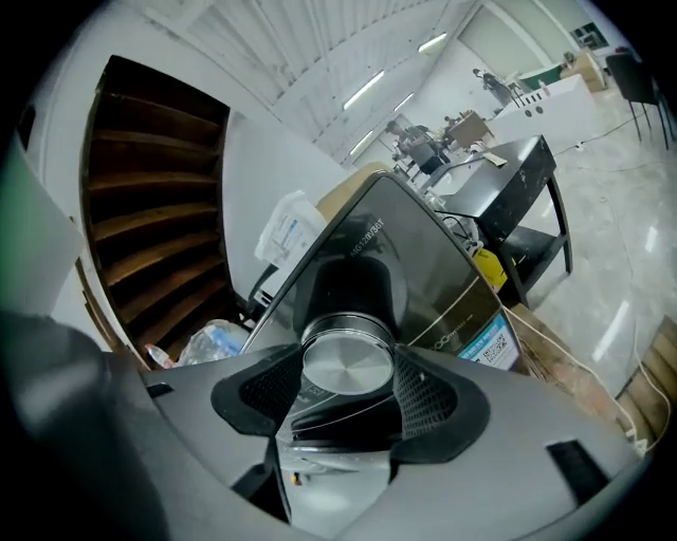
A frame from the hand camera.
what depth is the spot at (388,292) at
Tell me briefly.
Around 0.093m.
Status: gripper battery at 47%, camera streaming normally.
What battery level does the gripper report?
The gripper's battery is at 47%.
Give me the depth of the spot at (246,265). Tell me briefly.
1.577m or so.
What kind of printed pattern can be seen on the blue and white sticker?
A QR code
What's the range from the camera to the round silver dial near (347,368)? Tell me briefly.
Depth: 0.088m.
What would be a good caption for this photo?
A robot gripper reaches for a shiny metal knob in a busy workspace.
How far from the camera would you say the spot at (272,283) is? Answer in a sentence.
The spot at (272,283) sits about 1.114m away.
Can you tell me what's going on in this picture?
A gripper's dark jaws are around a round silver knob on a glossy dark appliance, in a bright white room with shelves, tables and chairs.
